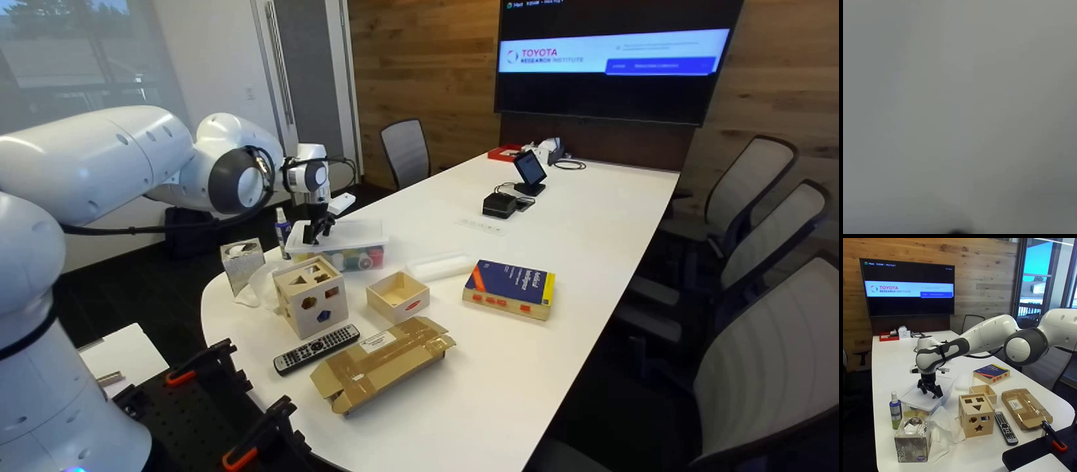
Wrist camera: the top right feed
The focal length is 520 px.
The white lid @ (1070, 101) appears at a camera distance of 0.140 m.
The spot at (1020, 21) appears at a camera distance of 0.134 m.
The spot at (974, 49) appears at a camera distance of 0.136 m.
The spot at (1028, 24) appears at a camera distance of 0.135 m.
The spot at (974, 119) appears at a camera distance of 0.142 m.
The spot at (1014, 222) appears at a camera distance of 0.149 m.
